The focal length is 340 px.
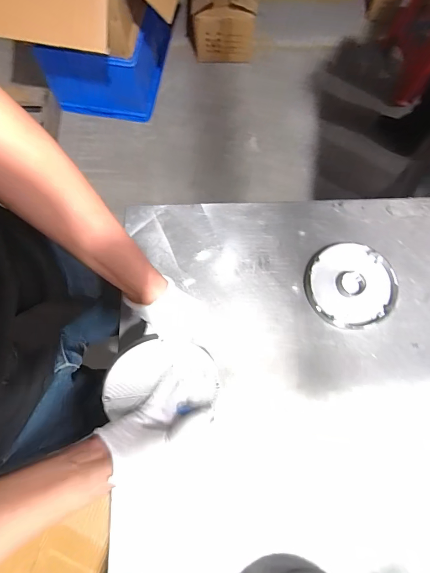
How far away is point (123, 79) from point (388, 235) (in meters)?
1.32

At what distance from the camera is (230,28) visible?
147.1cm

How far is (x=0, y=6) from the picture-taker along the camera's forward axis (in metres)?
1.07

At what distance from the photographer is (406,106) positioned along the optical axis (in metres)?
1.58

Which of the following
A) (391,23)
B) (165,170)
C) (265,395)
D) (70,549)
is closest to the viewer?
(265,395)

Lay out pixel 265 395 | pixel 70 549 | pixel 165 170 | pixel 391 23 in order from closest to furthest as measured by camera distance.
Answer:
1. pixel 265 395
2. pixel 70 549
3. pixel 165 170
4. pixel 391 23

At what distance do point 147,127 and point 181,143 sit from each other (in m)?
0.16

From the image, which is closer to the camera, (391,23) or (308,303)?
(308,303)

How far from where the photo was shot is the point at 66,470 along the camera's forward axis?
1.045ft

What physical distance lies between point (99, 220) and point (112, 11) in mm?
1109

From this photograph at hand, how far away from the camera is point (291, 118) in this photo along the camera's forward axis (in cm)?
161.6

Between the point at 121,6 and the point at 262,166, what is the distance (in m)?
0.79

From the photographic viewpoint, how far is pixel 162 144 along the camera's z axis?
59.82 inches

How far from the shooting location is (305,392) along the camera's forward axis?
509 millimetres

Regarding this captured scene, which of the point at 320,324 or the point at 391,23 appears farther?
the point at 391,23

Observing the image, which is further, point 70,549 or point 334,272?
point 70,549

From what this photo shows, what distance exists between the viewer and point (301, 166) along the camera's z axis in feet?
5.11

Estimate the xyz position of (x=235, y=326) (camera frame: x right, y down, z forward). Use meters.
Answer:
(0.033, 0.064, 0.539)

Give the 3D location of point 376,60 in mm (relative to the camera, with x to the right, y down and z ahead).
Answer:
(817, -1141, 1709)

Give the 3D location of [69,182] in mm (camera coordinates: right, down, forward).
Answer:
(-133, -95, 309)

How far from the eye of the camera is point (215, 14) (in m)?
1.40

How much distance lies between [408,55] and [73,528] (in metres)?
2.24

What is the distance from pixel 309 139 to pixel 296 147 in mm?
69
